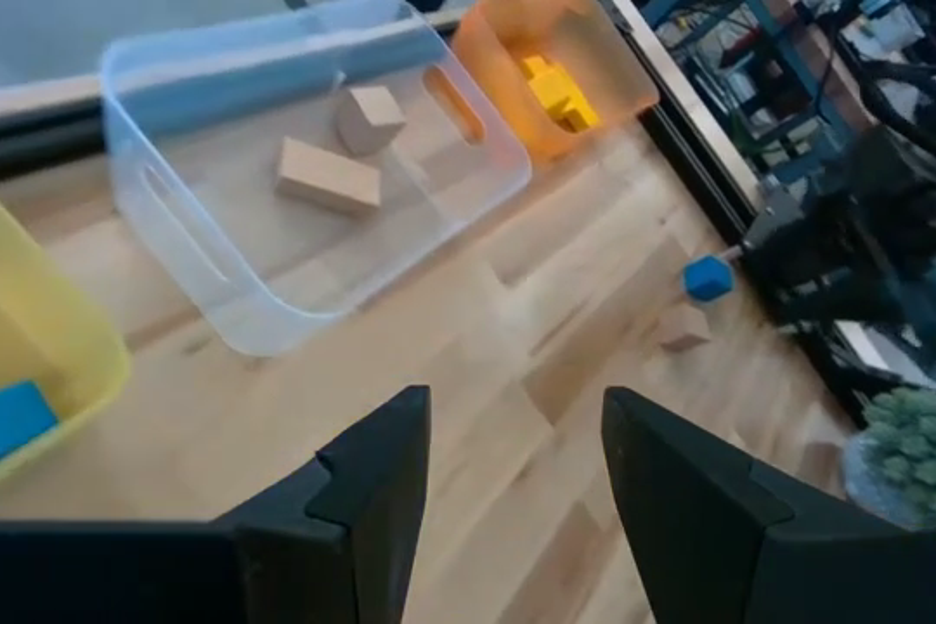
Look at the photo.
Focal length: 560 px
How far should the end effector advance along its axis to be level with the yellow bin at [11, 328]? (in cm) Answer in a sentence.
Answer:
Measured along the approach axis, the fingertips are short of the yellow bin at [11, 328] by 11.6 cm.
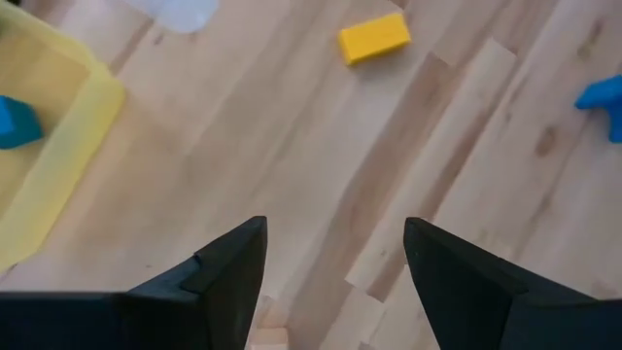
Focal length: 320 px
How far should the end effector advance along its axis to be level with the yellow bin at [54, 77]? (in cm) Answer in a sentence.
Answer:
Measured along the approach axis, the fingertips are short of the yellow bin by 17.7 cm.
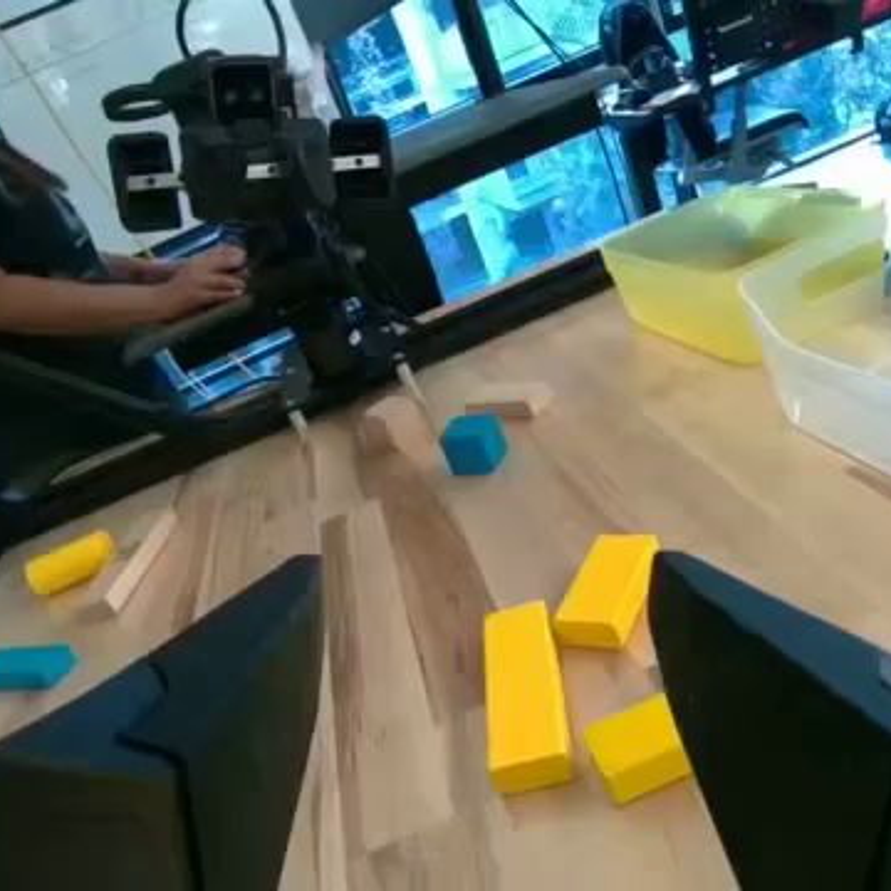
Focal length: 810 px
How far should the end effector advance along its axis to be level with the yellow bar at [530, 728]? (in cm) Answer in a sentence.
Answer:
Measured along the approach axis, the fingertips are short of the yellow bar at [530, 728] by 14.7 cm.
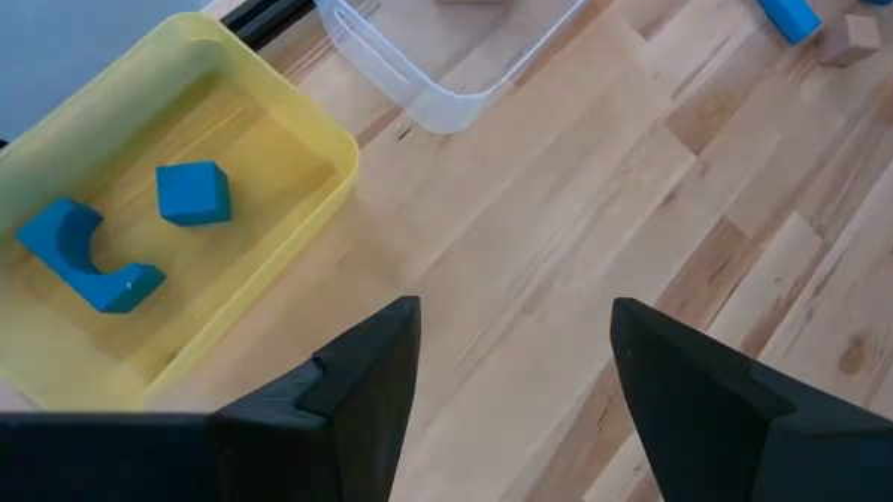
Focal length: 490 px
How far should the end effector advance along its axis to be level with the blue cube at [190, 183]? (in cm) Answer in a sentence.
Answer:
Measured along the approach axis, the fingertips are short of the blue cube at [190, 183] by 16.4 cm.
